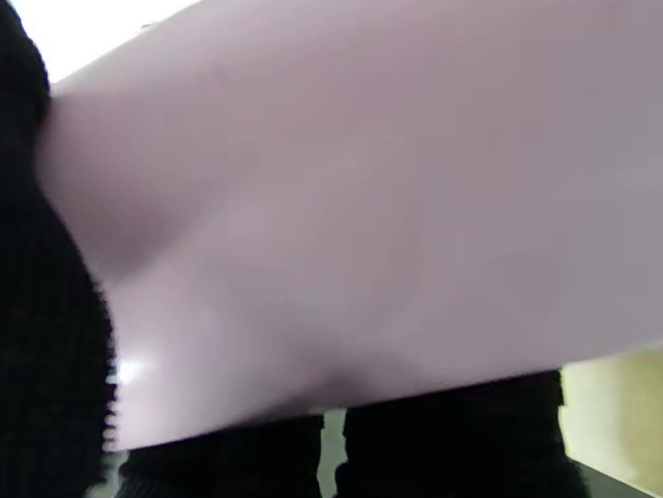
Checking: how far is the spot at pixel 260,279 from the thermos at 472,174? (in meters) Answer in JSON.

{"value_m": 0.031}

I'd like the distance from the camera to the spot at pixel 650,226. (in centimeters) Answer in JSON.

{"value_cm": 7.3}

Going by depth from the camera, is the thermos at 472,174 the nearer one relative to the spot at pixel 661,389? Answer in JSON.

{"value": true}

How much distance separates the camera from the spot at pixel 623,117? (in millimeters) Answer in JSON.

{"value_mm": 68}

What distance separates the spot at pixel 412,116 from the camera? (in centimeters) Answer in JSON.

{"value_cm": 7.1}

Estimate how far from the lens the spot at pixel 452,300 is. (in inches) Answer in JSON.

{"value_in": 3.1}

